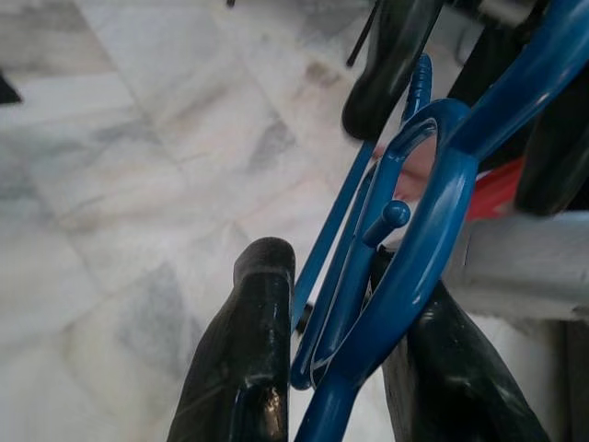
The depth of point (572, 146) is 12.8 centimeters.
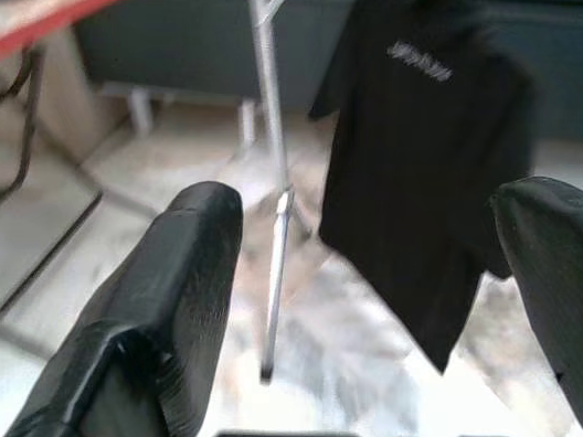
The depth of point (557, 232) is 7.7 centimeters.
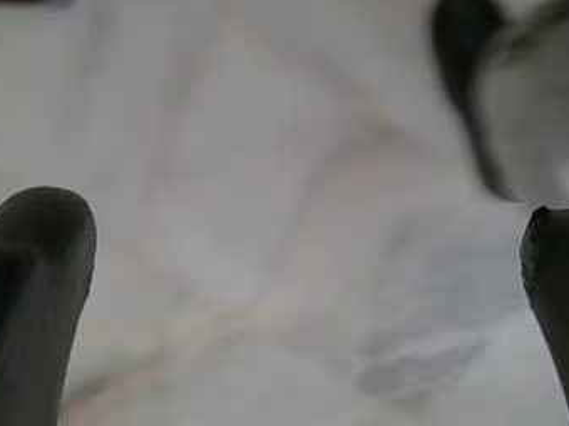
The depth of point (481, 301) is 65.8 centimeters.
